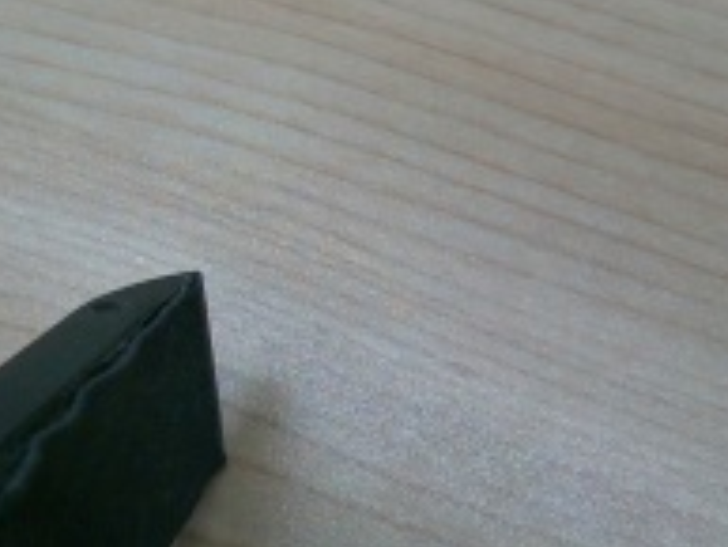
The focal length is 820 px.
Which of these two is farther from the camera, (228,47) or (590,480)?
(228,47)

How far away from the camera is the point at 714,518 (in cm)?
8.6

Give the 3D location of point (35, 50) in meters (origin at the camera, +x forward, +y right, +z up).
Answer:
(0.135, -0.048, 0.034)

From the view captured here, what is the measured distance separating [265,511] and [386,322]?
0.03 metres

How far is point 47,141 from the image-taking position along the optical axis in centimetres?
12.6

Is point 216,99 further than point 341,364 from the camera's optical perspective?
Yes

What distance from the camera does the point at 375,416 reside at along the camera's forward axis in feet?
0.32

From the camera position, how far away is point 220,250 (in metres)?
0.11

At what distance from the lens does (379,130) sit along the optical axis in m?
0.12

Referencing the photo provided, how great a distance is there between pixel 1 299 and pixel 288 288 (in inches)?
1.45

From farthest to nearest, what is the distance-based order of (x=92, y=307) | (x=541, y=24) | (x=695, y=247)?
(x=541, y=24) → (x=695, y=247) → (x=92, y=307)

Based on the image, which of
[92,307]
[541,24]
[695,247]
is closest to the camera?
[92,307]

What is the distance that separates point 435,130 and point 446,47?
15 mm

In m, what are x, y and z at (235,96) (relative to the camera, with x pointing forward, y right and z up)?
(0.124, -0.018, 0.026)

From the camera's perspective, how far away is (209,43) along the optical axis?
0.426 feet

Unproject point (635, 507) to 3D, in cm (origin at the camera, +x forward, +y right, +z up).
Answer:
(8.8, 3.0, -2.6)

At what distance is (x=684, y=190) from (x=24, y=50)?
0.330 feet

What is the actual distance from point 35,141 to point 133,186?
18 mm

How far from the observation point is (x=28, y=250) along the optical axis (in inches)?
4.66

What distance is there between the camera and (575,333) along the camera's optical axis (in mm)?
98

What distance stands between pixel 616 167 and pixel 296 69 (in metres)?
0.05

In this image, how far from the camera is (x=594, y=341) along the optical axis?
0.10m
